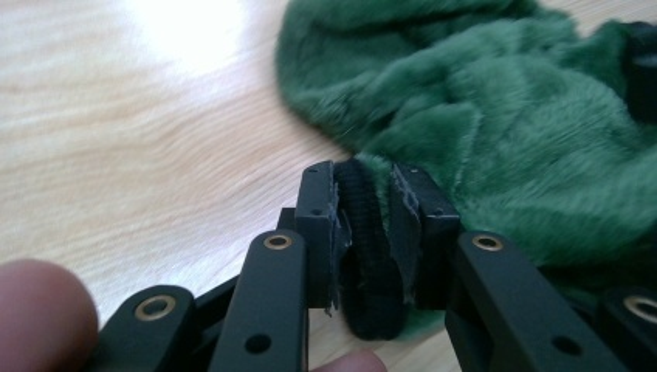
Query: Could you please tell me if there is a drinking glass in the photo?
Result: No, there isn't.
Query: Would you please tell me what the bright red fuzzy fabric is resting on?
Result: The fuzzy fabric is actually green, and it is resting on a light wood-grain surface.
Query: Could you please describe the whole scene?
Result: A black gripper is positioned around a black ribbed band at the edge of a fuzzy green fabric item, which lies on a light wood-grain surface. Human fingertips are visible near the bottom left and bottom centre, and a bright reflection shines on the surface at the upper left.
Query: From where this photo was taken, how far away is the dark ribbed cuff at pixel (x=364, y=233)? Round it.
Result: 4 inches.
